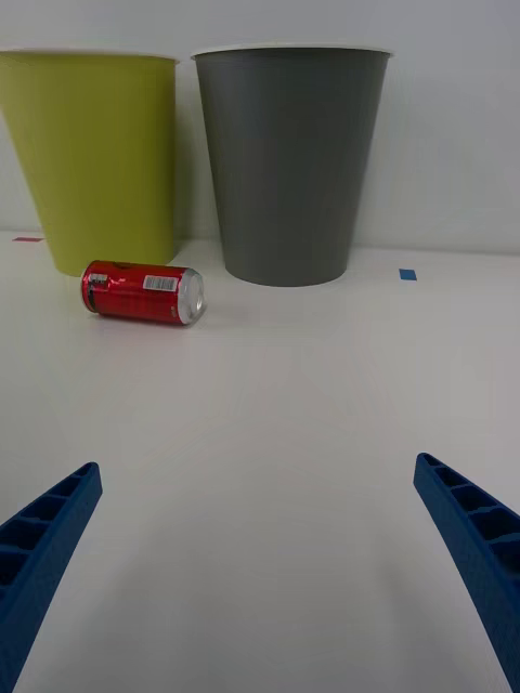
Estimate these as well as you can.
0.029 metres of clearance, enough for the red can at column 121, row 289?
nope
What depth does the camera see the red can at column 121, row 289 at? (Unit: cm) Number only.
38.6
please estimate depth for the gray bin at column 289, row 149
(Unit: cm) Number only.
40.5
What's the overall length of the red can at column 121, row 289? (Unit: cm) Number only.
11.2
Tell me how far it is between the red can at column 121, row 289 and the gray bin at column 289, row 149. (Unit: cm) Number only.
20.7
